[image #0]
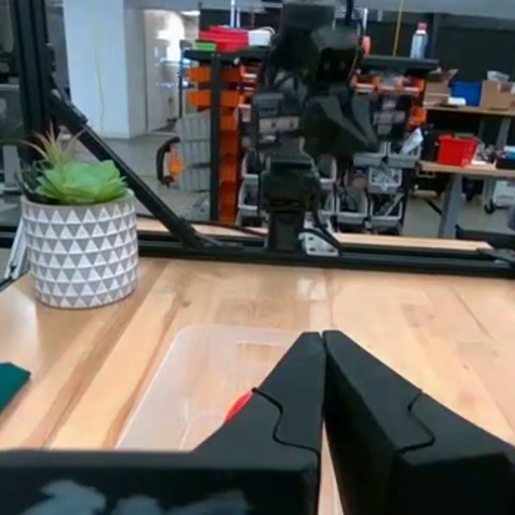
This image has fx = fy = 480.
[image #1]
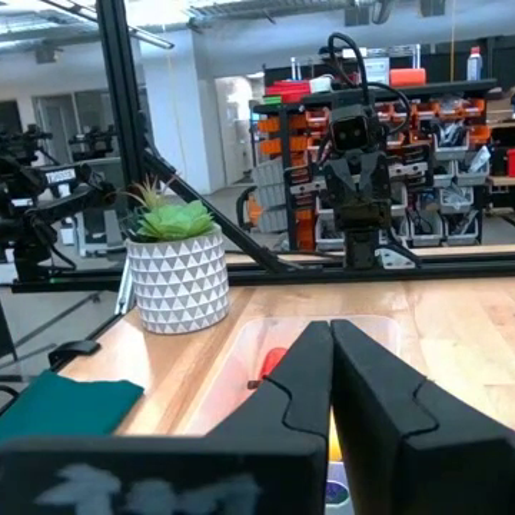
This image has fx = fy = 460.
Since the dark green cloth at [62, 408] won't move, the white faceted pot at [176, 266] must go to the left in the image to meet it.
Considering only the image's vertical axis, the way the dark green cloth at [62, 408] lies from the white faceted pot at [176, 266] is down.
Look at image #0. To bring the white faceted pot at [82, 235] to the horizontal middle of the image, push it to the right.
